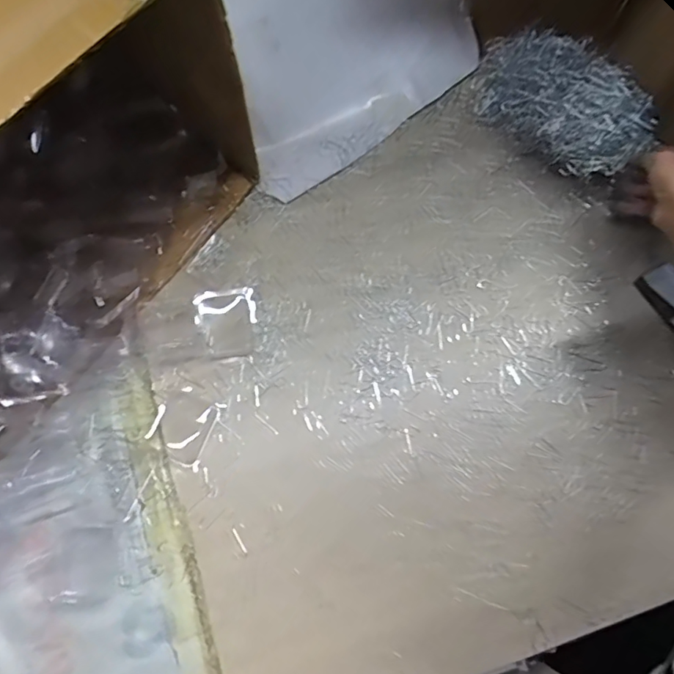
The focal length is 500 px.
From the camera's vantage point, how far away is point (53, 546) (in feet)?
1.814

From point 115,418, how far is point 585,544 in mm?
560

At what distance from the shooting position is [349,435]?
0.592 meters

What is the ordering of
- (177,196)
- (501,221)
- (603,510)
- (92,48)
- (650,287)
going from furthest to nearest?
(501,221) > (177,196) > (603,510) > (650,287) > (92,48)

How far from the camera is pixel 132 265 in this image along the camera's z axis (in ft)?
2.069

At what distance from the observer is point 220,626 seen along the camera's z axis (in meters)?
0.536

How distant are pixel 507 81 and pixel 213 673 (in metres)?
0.813

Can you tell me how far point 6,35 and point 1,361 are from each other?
33.0 cm

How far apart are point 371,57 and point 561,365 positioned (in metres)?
0.524

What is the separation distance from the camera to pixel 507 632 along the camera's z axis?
0.526m

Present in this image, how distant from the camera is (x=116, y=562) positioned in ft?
1.811

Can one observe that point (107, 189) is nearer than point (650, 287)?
No

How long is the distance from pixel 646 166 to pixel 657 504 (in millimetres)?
387

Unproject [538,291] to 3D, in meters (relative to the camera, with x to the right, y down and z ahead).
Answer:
(0.260, -0.059, 0.647)

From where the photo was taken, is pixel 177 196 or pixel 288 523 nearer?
pixel 288 523

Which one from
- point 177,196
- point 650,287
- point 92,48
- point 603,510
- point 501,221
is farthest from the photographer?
point 501,221

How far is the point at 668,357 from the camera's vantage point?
600 millimetres

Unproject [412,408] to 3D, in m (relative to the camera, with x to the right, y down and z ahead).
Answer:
(0.090, 0.086, 0.600)

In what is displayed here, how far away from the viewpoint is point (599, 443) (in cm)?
58.1

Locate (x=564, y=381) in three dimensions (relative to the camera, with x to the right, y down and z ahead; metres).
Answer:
(0.275, 0.054, 0.607)

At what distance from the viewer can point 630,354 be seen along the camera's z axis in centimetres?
60.7

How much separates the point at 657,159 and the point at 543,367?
0.849 feet

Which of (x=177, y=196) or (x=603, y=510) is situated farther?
(x=177, y=196)
